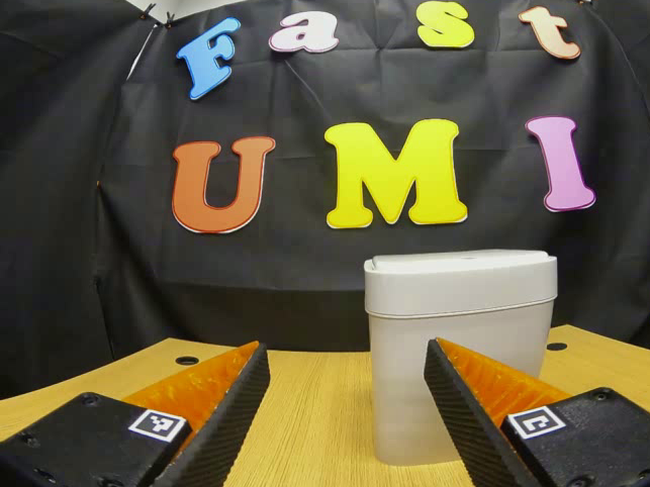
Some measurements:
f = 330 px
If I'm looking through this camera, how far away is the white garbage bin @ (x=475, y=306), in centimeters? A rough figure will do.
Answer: 24 centimeters.
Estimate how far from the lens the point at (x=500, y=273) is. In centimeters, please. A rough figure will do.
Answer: 24 centimeters.
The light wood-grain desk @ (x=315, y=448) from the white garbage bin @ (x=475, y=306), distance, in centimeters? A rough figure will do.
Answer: 30 centimeters.
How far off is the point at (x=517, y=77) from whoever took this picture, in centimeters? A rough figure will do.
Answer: 67 centimeters.
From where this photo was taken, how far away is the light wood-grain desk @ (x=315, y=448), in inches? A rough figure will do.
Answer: 14 inches.
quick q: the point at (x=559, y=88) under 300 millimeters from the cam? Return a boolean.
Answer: False
